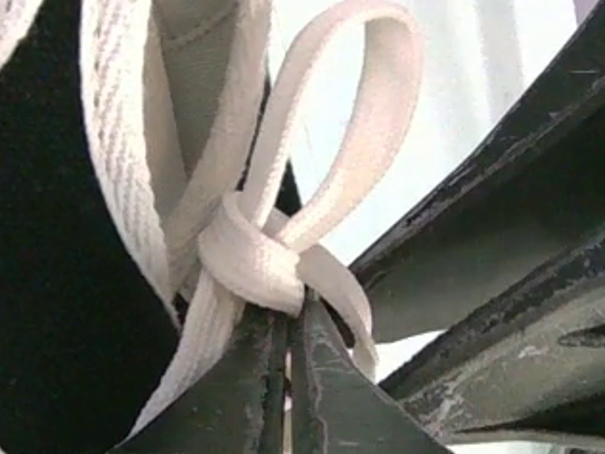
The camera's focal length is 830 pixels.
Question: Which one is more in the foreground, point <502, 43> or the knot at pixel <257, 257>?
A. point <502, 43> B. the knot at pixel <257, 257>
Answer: B

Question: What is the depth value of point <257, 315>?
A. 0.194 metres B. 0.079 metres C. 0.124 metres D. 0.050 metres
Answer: C

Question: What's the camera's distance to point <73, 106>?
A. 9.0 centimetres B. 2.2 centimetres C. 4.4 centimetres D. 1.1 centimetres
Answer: A

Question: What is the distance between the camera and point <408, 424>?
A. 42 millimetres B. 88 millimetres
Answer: B

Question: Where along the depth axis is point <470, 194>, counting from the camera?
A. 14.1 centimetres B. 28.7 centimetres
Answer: A

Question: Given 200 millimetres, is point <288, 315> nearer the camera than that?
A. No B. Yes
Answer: B

